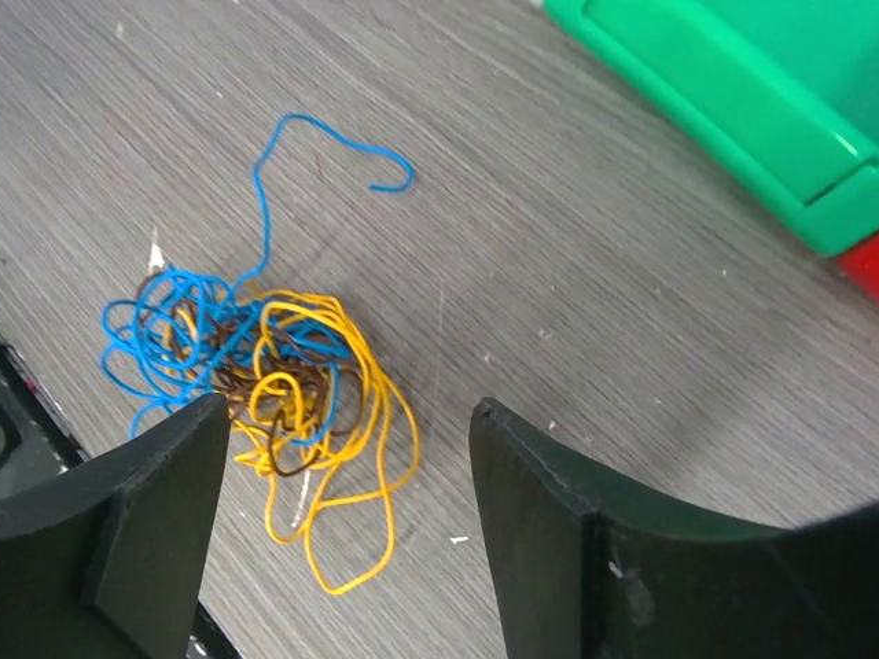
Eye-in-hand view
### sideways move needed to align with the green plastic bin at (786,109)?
That's 12.0 cm to the right.

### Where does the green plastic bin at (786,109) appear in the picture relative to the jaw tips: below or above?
In the picture, the green plastic bin at (786,109) is above the jaw tips.

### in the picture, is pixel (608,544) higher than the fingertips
No.

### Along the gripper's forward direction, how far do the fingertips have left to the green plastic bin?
Roughly 6.7 cm ahead of the tips.

